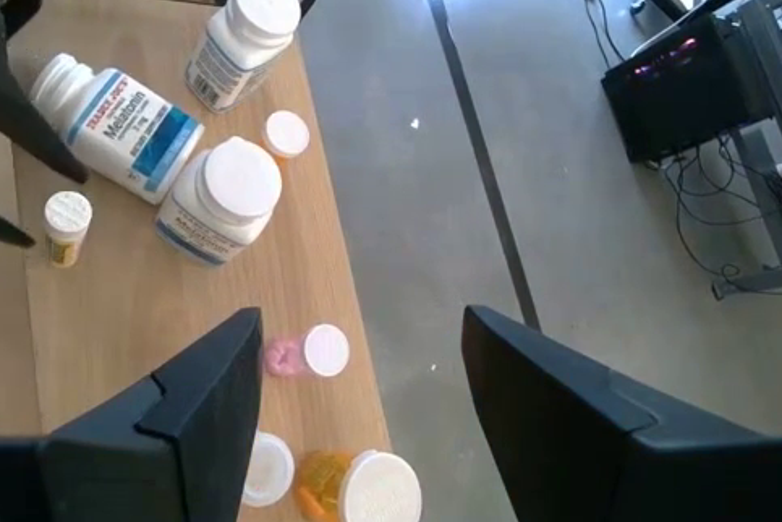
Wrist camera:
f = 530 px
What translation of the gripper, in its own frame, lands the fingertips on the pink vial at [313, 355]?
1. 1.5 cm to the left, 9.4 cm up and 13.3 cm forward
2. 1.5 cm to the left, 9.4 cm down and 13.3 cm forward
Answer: 2
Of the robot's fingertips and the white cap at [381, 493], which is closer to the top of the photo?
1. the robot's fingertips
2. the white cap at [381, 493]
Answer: 1
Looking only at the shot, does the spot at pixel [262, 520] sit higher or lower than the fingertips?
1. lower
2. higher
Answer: 1
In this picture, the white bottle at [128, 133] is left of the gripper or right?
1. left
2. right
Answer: 1
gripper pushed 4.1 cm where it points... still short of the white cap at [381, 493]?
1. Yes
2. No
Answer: 1
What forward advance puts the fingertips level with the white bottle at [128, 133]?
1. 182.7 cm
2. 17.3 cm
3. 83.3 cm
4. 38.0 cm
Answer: 2
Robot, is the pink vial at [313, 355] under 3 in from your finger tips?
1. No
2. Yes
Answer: 1
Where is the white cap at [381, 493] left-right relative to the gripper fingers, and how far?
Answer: 1.9 cm to the right
